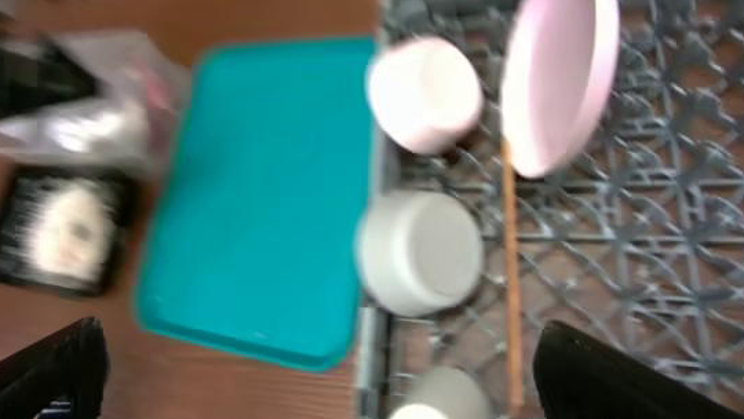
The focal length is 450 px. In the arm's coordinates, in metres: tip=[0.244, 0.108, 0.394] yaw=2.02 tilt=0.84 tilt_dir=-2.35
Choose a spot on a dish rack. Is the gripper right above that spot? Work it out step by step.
Dish rack: at (641, 222)
Spot straight below the gripper: (463, 342)
Offset right in the image ≈ 0.170 m
Offset up in the image ≈ 0.104 m
Image right, in the arm's axes = (cos(yaw), sin(yaw)) = (cos(2.02), sin(2.02)) = (-0.434, 0.901)
Image up, in the arm's axes = (-sin(yaw), cos(yaw)) = (-0.901, -0.434)
Move = offset right × image right + offset up × image up = 0.170 × (-0.434, 0.901) + 0.104 × (-0.901, -0.434) = (-0.167, 0.108) m
New position = tip + move = (0.244, 0.108) + (-0.167, 0.108) = (0.077, 0.216) m
Length of the move = √((-0.167)² + 0.108²) = 0.199 m
Lined up (within 0.02 m)? 0.199 ≥ 0.02, so no
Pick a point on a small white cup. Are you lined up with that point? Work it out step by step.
Small white cup: at (420, 243)
Spot straight below the gripper: (463, 342)
Offset right in the image ≈ -0.018 m
Offset up in the image ≈ 0.078 m
Image right, in the arm's axes = (cos(yaw), sin(yaw)) = (cos(2.02), sin(2.02)) = (-0.434, 0.901)
Image up, in the arm's axes = (-sin(yaw), cos(yaw)) = (-0.901, -0.434)
Move = offset right × image right + offset up × image up = -0.018 × (-0.434, 0.901) + 0.078 × (-0.901, -0.434) = (-0.062, -0.050) m
New position = tip + move = (0.244, 0.108) + (-0.062, -0.050) = (0.182, 0.058) m
Length of the move = √((-0.062)² + (-0.050)²) = 0.080 m
Lined up (within 0.02 m)? 0.080 ≥ 0.02, so no
